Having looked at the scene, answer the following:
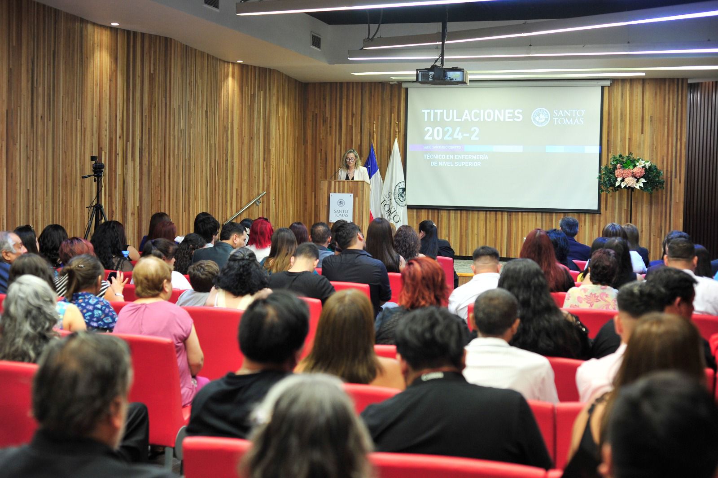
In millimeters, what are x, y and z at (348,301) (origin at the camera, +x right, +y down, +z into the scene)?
(-39, 242, 2592)

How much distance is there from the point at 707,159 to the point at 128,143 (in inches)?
389

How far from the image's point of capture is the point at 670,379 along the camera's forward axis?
3.57 ft

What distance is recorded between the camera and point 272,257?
5.54m

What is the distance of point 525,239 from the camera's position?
5348mm

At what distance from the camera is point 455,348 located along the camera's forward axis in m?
2.13

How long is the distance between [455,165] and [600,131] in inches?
106

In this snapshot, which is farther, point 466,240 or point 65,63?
point 466,240

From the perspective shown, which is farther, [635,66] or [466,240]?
[466,240]

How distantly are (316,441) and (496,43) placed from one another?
11.0 meters

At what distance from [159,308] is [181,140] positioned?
23.8 feet

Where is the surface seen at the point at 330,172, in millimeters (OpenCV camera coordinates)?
(-590, -1354, 13734)

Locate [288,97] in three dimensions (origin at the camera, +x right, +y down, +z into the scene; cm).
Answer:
(-137, -275, 1312)

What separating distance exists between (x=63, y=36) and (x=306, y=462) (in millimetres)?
8230

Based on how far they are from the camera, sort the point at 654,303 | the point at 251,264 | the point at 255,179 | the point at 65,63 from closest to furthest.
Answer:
the point at 654,303 < the point at 251,264 < the point at 65,63 < the point at 255,179

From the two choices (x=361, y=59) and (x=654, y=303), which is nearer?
(x=654, y=303)

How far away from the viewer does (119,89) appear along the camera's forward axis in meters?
9.04

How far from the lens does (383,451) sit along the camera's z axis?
1949 millimetres

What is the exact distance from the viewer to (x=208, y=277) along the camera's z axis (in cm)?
445

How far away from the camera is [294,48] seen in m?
10.8

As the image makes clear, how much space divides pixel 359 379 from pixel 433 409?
2.08ft

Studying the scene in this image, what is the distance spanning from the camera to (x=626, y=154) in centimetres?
1230

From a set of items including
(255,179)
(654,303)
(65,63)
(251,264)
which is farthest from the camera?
(255,179)
